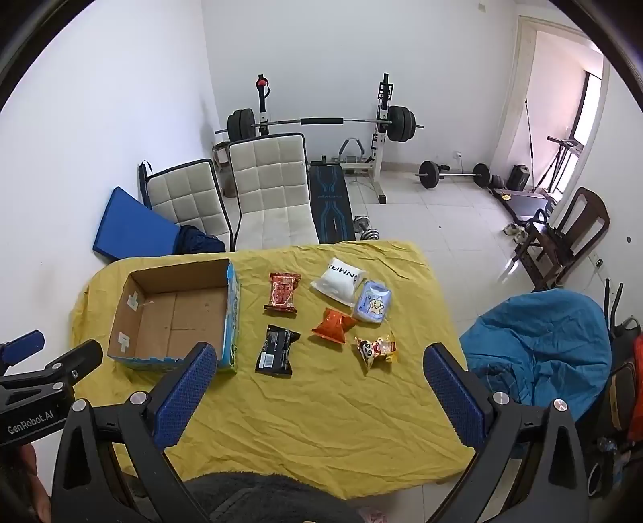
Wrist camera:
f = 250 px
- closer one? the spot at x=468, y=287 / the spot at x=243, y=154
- The spot at x=243, y=154, I think.
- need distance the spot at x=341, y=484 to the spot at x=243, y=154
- My estimate is 52.0 in.
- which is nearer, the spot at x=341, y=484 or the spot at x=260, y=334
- The spot at x=341, y=484.
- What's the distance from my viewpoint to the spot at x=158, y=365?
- Its depth is about 17.0 in.
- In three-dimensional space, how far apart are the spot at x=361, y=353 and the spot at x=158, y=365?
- approx 17.8 in
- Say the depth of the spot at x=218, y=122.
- It's about 73.6 in away.
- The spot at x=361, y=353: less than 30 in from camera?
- yes
